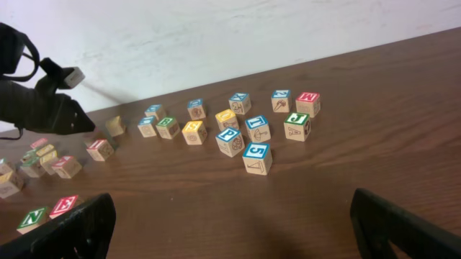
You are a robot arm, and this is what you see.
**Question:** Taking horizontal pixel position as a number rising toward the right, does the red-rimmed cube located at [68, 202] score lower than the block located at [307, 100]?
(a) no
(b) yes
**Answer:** (b)

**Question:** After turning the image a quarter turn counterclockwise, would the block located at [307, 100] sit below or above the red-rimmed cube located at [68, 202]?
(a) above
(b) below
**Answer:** (a)

